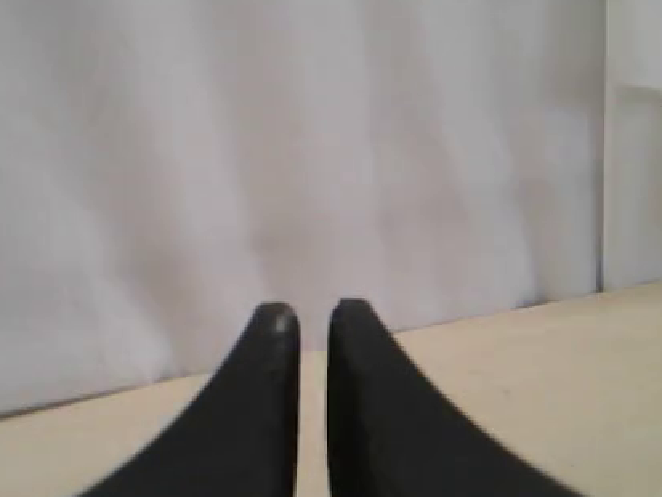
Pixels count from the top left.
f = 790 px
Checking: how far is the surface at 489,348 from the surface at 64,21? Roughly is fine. Around 45 centimetres
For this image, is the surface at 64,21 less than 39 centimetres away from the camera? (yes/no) No
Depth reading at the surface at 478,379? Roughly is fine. Around 65 centimetres
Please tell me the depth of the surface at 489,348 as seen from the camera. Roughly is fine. Around 69 centimetres
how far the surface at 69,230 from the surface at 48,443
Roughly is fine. Around 17 centimetres
